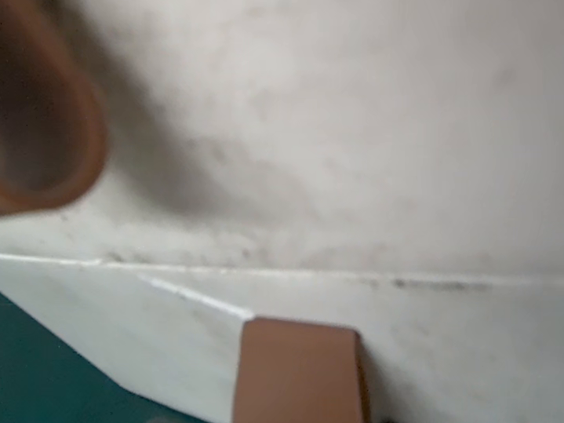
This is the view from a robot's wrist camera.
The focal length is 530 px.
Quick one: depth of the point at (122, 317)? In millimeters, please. It's about 126 mm away.
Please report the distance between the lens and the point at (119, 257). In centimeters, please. Around 9.9 cm.
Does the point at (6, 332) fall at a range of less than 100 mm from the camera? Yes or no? No.
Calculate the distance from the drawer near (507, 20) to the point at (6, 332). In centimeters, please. Around 26.5 cm, point to point.
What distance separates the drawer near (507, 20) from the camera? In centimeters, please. I'd say 3.9 cm.
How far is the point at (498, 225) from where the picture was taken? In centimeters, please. Roughly 5.5 cm.
